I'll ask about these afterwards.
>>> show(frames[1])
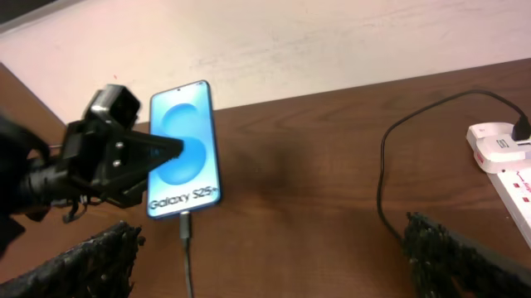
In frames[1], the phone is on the left.
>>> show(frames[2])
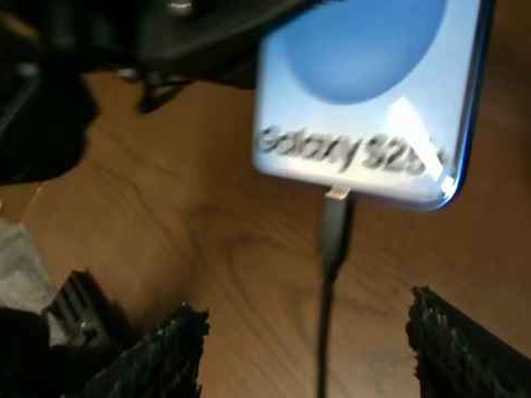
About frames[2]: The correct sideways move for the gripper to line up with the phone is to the right.
